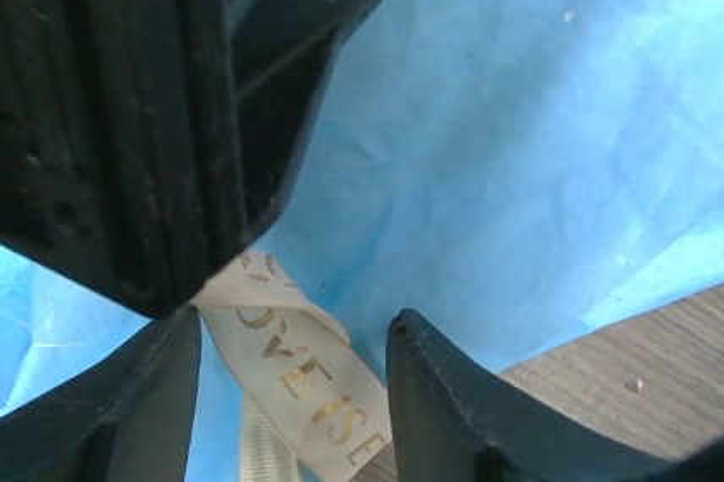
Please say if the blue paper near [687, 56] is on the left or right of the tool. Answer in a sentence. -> In the photo, the blue paper near [687, 56] is found to the right of the gripper.
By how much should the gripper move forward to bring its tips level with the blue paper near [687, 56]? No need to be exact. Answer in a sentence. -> The fingertips would draw level with the blue paper near [687, 56] after a forward move of 0.02 m.
